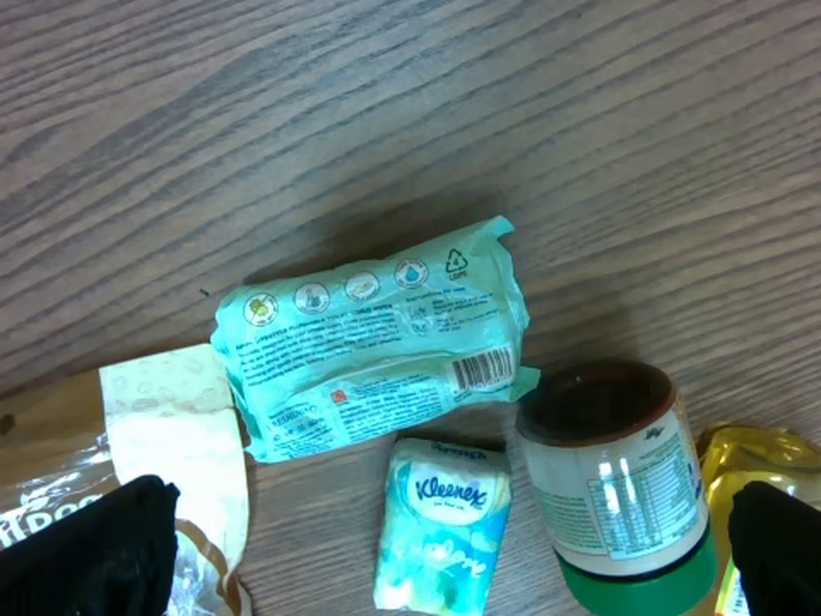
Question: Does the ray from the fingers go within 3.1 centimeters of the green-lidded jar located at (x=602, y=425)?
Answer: Nope

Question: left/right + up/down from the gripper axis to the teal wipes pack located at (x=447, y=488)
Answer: Left 0.009 meters and down 0.094 meters

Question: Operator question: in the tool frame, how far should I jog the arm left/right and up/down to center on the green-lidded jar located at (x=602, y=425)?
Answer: Right 0.049 meters and down 0.052 meters

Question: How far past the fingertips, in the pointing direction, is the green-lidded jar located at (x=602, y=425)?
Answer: Approx. 0.093 meters

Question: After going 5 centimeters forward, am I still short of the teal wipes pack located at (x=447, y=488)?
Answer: Yep

